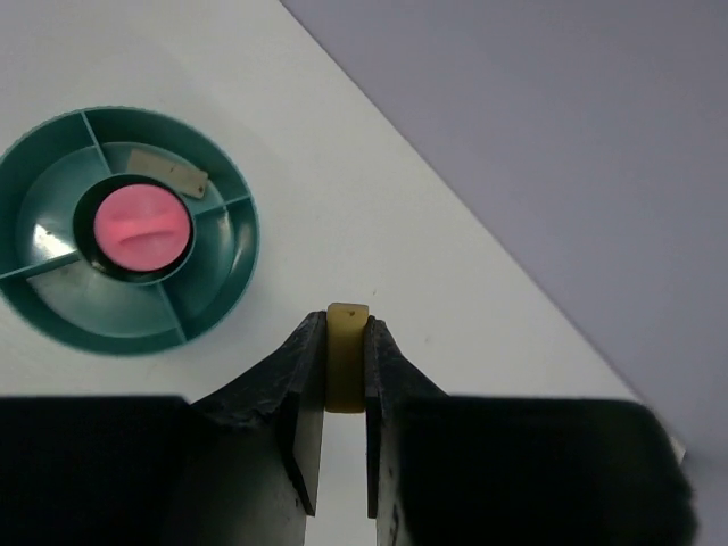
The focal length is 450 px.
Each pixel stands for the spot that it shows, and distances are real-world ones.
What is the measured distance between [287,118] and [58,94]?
0.175m

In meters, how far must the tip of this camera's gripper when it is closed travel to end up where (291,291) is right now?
0.264

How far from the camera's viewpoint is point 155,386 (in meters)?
0.354

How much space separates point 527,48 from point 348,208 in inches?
7.97

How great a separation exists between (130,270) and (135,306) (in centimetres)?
7.8

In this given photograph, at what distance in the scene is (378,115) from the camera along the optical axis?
1.474 ft

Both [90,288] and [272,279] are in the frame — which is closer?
[90,288]

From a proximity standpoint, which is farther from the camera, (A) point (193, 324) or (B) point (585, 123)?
(B) point (585, 123)

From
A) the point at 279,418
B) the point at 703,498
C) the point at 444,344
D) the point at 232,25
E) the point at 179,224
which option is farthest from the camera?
the point at 703,498

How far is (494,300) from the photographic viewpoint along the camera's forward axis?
0.518 meters

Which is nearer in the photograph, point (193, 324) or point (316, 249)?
point (193, 324)

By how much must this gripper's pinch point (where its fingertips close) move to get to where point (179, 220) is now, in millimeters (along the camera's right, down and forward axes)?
(-89, -46, 79)

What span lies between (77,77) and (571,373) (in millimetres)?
609

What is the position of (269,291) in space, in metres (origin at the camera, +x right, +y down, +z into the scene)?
(-0.084, 0.013, 0.396)

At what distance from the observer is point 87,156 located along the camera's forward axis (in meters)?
0.286

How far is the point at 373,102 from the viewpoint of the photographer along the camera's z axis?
17.59 inches

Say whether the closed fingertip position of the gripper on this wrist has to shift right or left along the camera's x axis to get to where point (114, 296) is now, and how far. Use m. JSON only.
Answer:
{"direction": "left", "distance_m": 0.163}

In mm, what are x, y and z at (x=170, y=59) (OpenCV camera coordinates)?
(-158, -177, 360)

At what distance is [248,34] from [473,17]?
0.198 m

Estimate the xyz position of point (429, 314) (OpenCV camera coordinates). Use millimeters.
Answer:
(69, 40, 475)

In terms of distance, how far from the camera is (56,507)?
0.029 m

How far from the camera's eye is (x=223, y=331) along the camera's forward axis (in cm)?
37.8

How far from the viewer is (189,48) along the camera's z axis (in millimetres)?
367

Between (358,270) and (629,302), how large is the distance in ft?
0.998

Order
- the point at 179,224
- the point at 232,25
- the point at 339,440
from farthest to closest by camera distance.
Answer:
the point at 339,440 > the point at 232,25 > the point at 179,224

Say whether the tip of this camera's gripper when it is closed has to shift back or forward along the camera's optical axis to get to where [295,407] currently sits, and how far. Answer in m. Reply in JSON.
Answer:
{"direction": "back", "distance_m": 0.070}

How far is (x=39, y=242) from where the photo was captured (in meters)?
0.286
